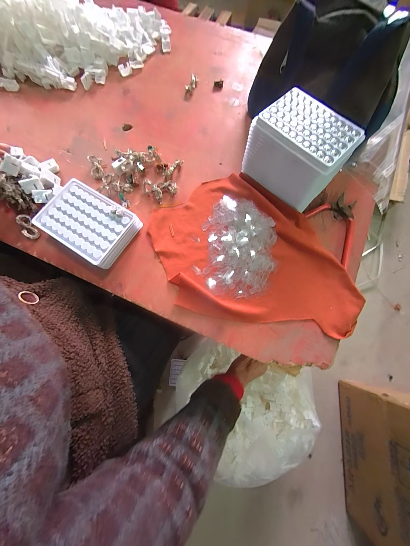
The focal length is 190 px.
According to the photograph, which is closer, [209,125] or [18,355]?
[18,355]

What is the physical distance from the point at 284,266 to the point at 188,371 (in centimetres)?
42.7

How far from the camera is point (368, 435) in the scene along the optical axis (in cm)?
56.6

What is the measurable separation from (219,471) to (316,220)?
581 mm

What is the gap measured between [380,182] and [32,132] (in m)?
0.674

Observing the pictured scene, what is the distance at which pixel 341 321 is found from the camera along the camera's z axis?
281mm

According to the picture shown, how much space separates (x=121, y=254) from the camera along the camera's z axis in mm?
310

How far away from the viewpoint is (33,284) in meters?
0.292

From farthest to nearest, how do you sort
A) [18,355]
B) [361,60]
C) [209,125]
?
[209,125] → [361,60] → [18,355]

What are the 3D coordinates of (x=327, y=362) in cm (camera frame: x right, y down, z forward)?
(17.2, 12.6, 27.1)

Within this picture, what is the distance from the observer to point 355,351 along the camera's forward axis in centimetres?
75.8

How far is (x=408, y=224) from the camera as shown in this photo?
0.945 metres

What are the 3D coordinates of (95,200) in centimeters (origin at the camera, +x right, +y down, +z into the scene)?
(-17.1, -11.3, 30.3)

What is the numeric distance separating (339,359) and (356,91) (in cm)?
80.8

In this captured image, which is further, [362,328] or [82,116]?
[362,328]

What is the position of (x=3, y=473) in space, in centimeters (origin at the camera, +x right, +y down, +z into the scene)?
(-10.9, 10.8, 10.4)

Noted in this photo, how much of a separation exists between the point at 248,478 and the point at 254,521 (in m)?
0.406

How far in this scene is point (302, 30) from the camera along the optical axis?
11.34 inches

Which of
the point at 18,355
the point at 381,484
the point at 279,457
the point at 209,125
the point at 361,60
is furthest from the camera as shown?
the point at 381,484

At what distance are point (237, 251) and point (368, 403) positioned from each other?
66.3cm

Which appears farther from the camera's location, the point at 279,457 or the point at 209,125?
the point at 279,457

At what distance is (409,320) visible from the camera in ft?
2.619

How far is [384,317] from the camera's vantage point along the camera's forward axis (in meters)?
0.798
